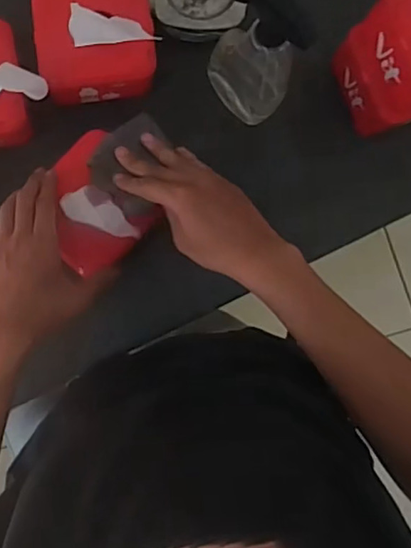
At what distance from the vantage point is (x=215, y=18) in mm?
648

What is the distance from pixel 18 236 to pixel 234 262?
0.667ft

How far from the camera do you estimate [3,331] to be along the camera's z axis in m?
0.476

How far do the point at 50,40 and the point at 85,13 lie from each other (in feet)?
0.206

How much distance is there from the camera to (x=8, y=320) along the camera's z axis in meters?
0.480

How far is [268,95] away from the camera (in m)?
0.645

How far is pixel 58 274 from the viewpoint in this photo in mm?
527

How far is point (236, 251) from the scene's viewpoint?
500mm

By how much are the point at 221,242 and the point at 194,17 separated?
1.039 ft

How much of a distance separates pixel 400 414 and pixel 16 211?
0.369 m

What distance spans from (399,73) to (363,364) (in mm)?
286

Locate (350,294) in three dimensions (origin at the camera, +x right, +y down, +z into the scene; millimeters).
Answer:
(356, 38, 1541)

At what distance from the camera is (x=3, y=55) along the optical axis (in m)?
0.559

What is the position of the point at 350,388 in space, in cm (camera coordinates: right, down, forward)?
(10.8, 8.4, 47.6)

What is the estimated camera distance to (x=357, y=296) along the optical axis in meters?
1.533

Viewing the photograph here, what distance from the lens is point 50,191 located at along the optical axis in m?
0.544

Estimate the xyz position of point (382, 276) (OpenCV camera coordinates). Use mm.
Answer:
(425, -8, 1501)

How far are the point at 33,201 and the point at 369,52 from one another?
37.4cm
